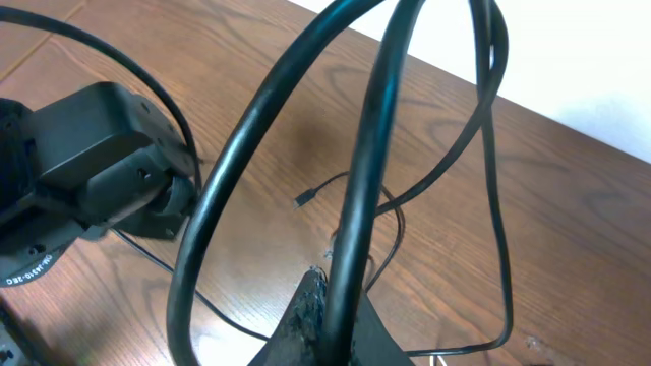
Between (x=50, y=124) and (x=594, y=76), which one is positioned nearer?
(x=50, y=124)

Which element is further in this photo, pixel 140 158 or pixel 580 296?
pixel 580 296

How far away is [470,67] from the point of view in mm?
523

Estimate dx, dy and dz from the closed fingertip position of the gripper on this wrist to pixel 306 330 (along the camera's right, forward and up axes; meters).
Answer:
(-0.003, -0.032, 0.006)

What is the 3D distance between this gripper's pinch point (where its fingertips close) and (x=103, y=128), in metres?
0.142

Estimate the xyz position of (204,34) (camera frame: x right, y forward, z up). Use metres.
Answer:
(-0.239, 0.669, 0.300)

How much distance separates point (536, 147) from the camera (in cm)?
49.6

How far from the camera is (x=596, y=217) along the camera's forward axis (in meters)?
0.452

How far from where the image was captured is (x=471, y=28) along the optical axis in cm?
46.3

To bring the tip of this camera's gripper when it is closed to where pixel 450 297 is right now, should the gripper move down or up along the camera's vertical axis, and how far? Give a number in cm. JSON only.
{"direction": "down", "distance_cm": 12.2}

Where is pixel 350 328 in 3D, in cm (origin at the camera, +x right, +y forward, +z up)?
(0.5, 6.1, -2.7)

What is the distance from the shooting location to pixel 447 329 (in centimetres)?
43.2

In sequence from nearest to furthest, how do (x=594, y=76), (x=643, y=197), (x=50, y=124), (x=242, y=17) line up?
(x=50, y=124), (x=594, y=76), (x=643, y=197), (x=242, y=17)

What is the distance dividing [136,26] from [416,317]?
0.784 meters

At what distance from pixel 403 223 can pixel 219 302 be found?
0.971 feet

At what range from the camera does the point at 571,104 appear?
463 millimetres

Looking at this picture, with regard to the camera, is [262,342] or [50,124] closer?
[50,124]

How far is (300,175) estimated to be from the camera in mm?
536

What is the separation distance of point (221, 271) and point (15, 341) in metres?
0.315

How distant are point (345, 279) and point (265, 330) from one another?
0.454m

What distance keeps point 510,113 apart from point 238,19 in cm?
53.9

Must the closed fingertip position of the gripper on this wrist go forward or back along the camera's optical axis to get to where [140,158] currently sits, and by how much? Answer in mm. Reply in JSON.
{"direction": "forward", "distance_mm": 88}

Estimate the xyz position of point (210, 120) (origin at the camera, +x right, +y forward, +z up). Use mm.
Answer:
(-203, 596, 110)

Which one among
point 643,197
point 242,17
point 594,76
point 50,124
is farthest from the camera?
point 242,17

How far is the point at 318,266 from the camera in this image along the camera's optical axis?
48.1 centimetres

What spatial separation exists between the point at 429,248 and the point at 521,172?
180 mm

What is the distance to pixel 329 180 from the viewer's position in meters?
0.524
